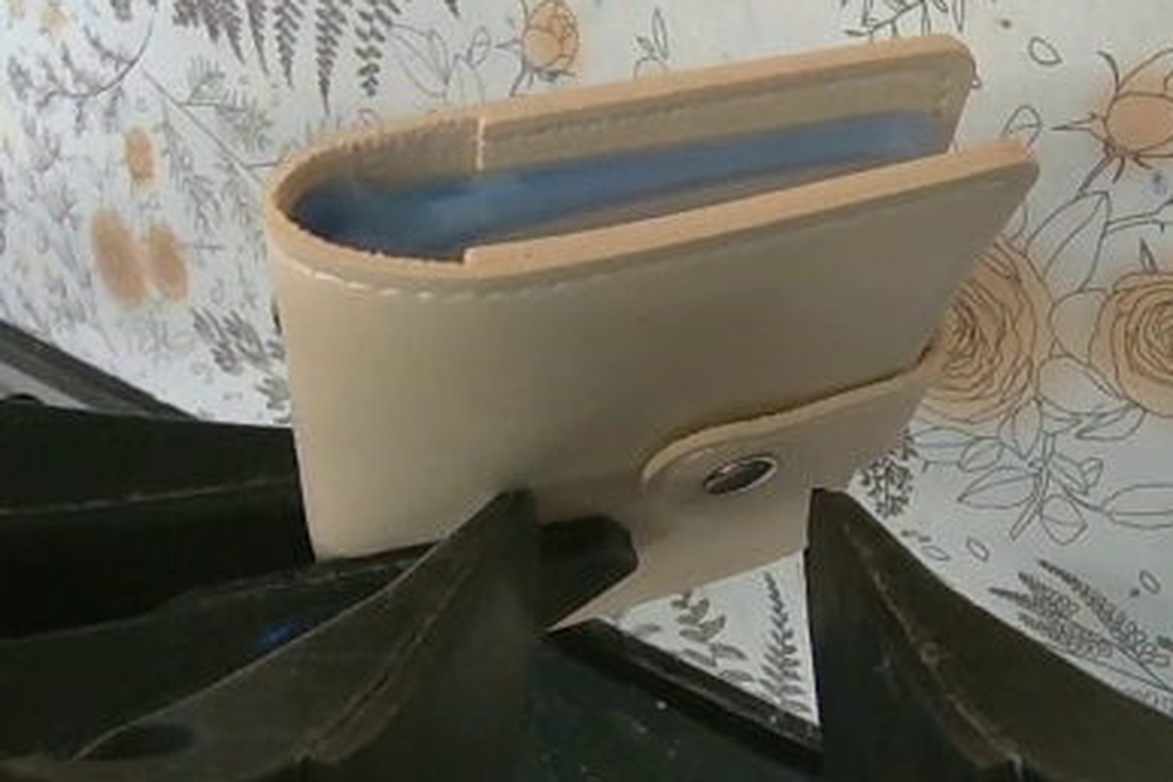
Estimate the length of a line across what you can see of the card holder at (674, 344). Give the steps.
Real span: about 7.3 cm
Edge pixels: (292, 398), (954, 295)
Apparent span = sqrt((954 - 292)^2 + (398 - 295)^2) = 670 px
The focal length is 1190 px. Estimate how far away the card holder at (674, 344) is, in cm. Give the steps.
Distance = focal length * real span / apparent span = 1190 * 7.3 / 670 = 13.0 cm
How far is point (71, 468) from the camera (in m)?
0.139
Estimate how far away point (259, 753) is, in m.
0.070
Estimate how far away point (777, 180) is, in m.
0.127
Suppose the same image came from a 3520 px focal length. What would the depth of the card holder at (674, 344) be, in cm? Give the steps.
Distance = focal length * real span / apparent span = 3520 * 7.3 / 670 = 38.4 cm
